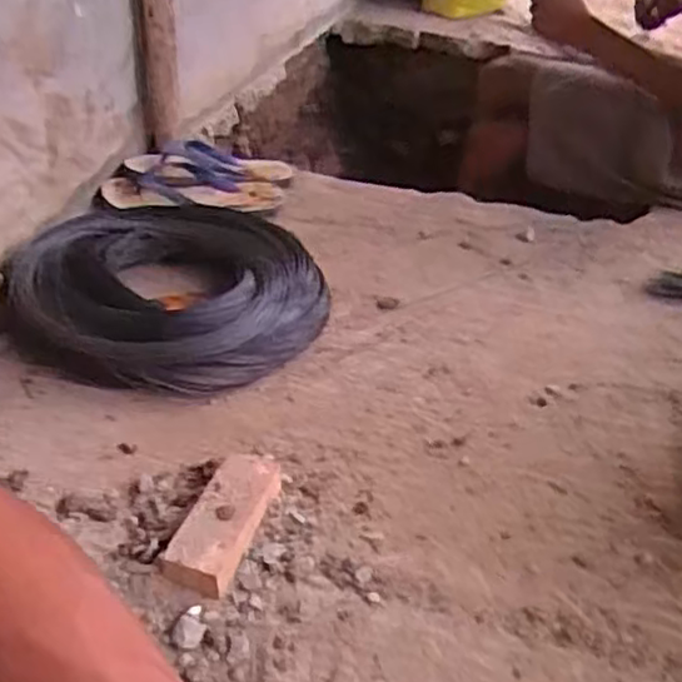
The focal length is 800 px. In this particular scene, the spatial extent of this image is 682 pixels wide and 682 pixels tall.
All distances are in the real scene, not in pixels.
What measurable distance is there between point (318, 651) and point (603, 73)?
103.2 centimetres

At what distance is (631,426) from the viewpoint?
886 mm

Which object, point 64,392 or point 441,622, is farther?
point 64,392

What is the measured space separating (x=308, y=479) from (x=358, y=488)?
0.165 feet

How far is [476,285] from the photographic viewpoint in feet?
3.522

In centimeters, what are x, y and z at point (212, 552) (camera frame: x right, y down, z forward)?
(-10.8, 17.7, 67.0)

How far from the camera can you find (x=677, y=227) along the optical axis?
124.2 cm

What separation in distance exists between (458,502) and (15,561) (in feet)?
1.742

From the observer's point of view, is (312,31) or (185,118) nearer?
(185,118)

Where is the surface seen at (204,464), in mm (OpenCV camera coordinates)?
(-133, 121, 781)

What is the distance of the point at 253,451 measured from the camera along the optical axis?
31.90 inches

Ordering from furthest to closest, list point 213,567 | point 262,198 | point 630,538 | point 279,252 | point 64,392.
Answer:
point 262,198 → point 279,252 → point 64,392 → point 630,538 → point 213,567

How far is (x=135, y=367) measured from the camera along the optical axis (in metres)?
0.835

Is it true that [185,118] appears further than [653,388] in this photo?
Yes

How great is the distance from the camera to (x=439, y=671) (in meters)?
0.639

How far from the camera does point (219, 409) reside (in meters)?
0.856

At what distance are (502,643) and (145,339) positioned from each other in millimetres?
468

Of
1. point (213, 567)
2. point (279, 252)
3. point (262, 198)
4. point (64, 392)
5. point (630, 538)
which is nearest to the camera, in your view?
point (213, 567)

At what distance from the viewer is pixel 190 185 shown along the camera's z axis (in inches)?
44.81

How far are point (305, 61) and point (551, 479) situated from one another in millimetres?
1097

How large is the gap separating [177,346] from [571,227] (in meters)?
0.676

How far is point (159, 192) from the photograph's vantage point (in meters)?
1.123

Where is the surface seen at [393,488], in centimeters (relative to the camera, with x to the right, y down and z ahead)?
(5.2, 14.7, 78.9)
